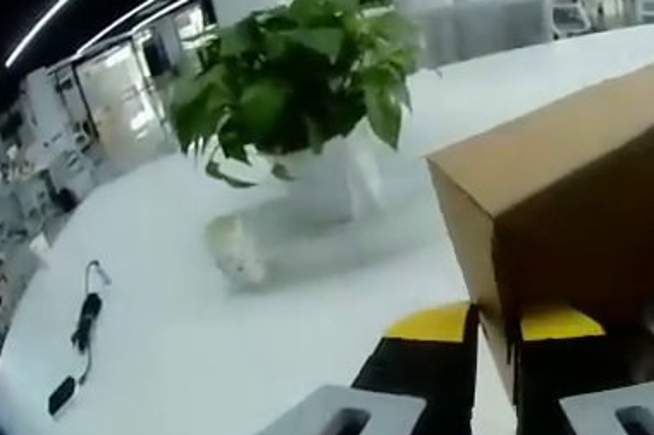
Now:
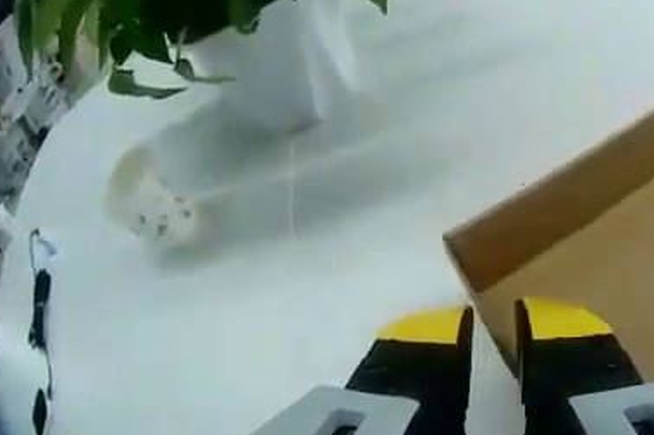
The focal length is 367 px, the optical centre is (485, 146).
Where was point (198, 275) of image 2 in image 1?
[262, 302]
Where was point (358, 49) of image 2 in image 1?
[380, 171]
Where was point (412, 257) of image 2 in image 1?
[408, 289]
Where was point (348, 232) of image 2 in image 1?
[370, 277]
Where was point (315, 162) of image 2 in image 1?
[351, 239]
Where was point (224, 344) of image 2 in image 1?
[278, 340]
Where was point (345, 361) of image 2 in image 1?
[361, 344]
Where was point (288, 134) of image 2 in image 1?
[332, 223]
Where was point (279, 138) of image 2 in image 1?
[326, 225]
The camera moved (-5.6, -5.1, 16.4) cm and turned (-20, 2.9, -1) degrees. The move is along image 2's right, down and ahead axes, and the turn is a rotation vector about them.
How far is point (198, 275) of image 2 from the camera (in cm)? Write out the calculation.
Match in image 1: (262, 302)
Lens distortion: too large to triangulate
Depth ≈ 21.6 cm
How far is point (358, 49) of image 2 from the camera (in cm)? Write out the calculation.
Match in image 1: (380, 171)
Lens distortion: too large to triangulate
Depth ≈ 38.0 cm
